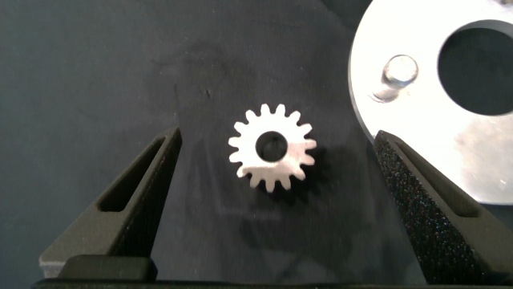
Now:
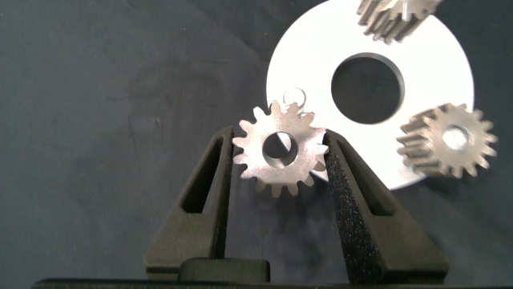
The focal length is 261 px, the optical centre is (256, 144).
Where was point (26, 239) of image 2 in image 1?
[49, 219]
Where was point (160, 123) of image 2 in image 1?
[212, 95]
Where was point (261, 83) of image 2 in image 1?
[343, 55]
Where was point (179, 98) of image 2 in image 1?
[237, 67]
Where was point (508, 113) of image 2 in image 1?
out of view
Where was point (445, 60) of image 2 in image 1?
out of view
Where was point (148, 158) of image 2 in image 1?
[195, 137]
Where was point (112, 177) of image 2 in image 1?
hidden
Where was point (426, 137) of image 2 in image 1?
out of view
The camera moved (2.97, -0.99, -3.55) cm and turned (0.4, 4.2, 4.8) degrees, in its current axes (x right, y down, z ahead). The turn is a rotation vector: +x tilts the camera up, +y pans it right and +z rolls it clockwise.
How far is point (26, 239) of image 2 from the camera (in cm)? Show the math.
In image 1: (49, 219)
Lens distortion: small
With the camera's turn undone = (49, 219) rotated by (-0.4, -4.2, -4.8) degrees = (23, 245)
Parallax in y = 245 - 239 = 6 px, too small to triangulate
Depth by eye ~ 18.4 cm
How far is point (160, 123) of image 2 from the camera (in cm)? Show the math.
In image 1: (212, 95)
Lens distortion: small
With the camera's turn undone = (212, 95) rotated by (-0.4, -4.2, -4.8) degrees = (188, 101)
Parallax in x = 188 - 160 = 28 px
Pixels from centre = 188 - 256 = -68 px
Depth = (focal length * move right - pixels from centre * move ahead) / parallax = (261 * 2.97 - (-68) * (-3.55)) / 28 = (775.17 - 241.4) / 28 = 533.77 / 28 = 19.1 cm
